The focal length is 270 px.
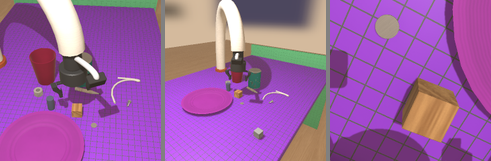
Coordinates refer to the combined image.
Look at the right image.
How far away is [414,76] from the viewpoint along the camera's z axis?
22.5cm

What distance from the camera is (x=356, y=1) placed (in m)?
0.205

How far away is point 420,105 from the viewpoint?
19.8 cm

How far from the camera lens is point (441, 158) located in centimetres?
25.1

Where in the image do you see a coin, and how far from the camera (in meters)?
(387,26), 0.209 meters

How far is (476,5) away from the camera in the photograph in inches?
7.61

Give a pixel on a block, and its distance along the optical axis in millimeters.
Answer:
(429, 110), 200 millimeters

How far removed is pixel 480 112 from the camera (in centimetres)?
23.6
